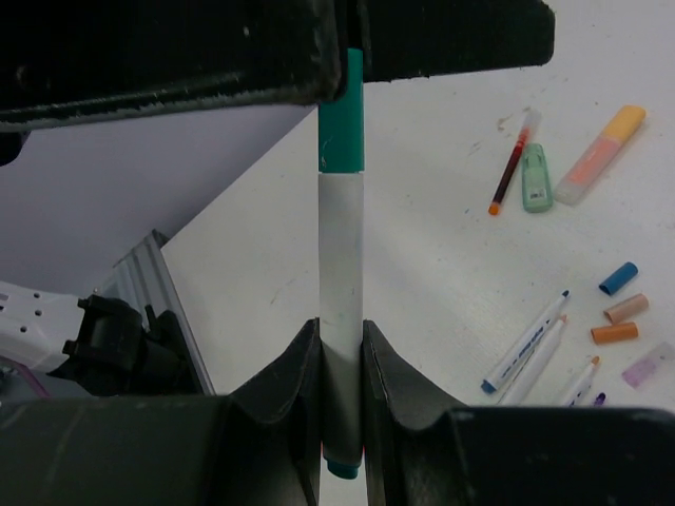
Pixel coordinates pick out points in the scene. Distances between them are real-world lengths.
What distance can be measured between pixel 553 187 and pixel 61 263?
71.5 centimetres

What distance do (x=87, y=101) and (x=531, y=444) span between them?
0.081m

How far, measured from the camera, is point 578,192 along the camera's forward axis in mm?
391

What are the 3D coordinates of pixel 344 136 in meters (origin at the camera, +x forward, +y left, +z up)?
(0.103, 0.000, 0.030)

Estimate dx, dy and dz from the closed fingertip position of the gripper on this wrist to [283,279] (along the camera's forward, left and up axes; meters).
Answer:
(0.373, 0.077, -0.008)

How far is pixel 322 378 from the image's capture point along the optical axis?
112 mm

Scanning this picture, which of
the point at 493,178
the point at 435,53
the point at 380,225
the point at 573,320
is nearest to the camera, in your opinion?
the point at 435,53

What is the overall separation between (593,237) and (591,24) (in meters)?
0.308

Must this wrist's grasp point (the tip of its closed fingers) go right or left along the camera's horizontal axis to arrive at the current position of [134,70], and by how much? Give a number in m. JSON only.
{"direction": "left", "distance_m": 0.033}

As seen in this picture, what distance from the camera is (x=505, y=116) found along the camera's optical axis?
0.490 meters

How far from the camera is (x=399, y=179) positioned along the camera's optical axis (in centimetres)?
51.7

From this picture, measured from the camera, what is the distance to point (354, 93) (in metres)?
0.102

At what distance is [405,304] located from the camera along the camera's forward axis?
0.427m

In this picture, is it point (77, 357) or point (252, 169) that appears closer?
point (77, 357)

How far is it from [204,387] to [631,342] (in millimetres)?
433

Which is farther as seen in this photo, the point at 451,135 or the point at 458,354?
the point at 451,135

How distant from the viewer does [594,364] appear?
318 mm

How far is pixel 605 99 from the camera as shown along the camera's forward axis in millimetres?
439

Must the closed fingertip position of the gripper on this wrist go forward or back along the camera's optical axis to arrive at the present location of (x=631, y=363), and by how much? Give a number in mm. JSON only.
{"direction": "forward", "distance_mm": 163}

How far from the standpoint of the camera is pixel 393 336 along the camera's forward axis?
0.414 m

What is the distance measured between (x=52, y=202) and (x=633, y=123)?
74.1 centimetres

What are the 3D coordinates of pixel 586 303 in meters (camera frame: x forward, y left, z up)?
(0.348, -0.204, -0.037)

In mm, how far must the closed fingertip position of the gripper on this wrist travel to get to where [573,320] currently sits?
277

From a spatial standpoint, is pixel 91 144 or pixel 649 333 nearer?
pixel 649 333

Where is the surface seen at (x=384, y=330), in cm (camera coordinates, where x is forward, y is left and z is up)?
(42.3, -3.9, -7.2)

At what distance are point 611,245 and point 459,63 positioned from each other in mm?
321

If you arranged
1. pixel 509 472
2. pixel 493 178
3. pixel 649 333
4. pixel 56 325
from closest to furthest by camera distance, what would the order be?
pixel 509 472, pixel 649 333, pixel 56 325, pixel 493 178
